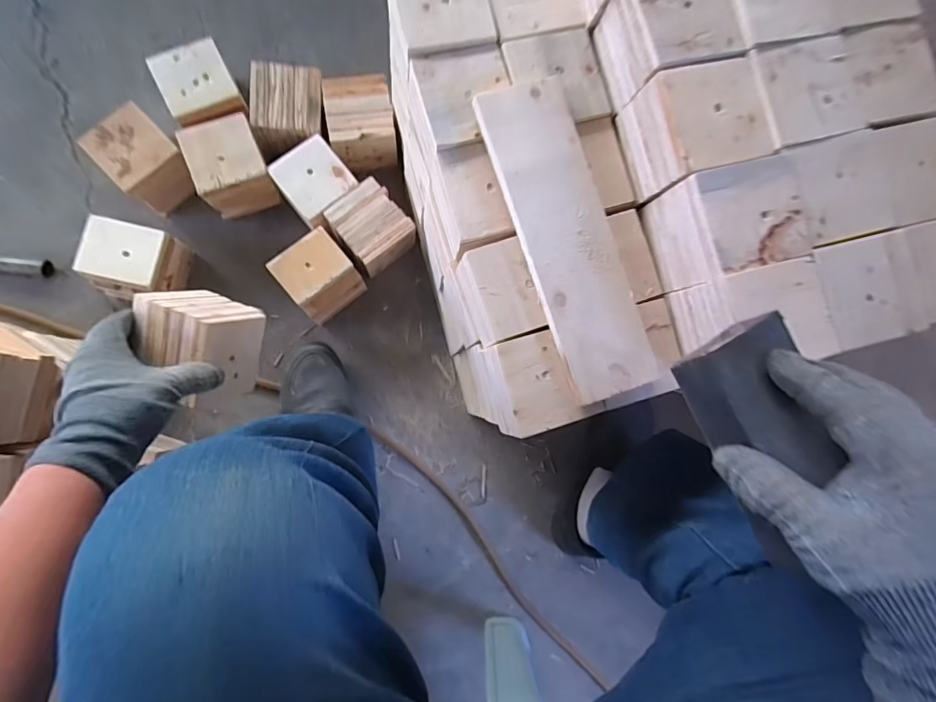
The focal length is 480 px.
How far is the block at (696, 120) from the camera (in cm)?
44.6
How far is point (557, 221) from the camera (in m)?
0.448
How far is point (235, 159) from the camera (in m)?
0.635
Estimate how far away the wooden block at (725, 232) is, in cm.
44.7
